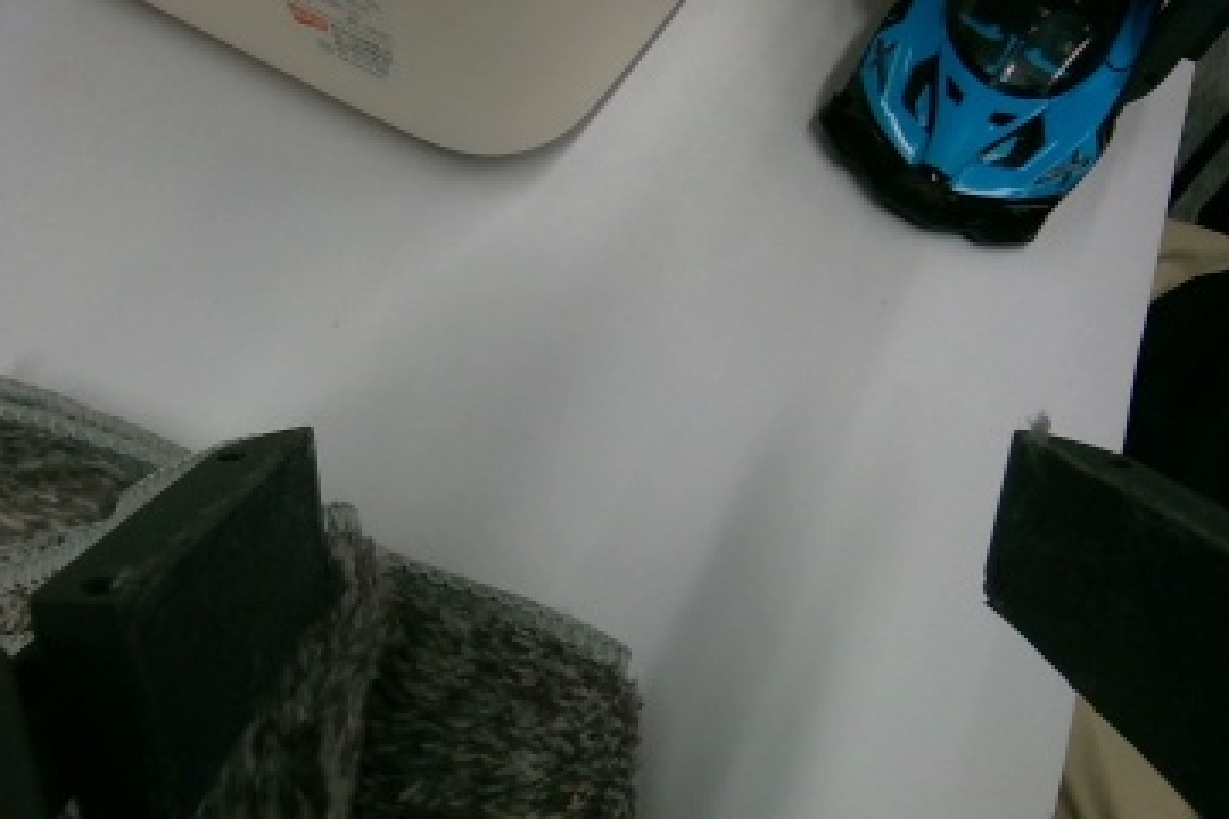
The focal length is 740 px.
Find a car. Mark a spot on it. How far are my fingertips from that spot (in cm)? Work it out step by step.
Where the fingertips would meet: at (654, 458), depth ≈ 11.4 cm
Car: at (971, 117), depth ≈ 19.0 cm
Ahead = object depth − fingertip depth = 19.0 − 11.4 = 7.6 cm
Right of the fingertips ≈ 8.8 cm
Down from the fingertips ≈ -8.3 cm
Distance = √(ahead² + right² + down²) = √(7.6² + 8.8² + (-8.3)²) = 14.3 cm
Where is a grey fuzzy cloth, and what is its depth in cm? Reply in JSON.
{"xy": [452, 708], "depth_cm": 11.9}
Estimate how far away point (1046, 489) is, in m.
0.088
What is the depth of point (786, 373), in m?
0.179
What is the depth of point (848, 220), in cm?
19.9
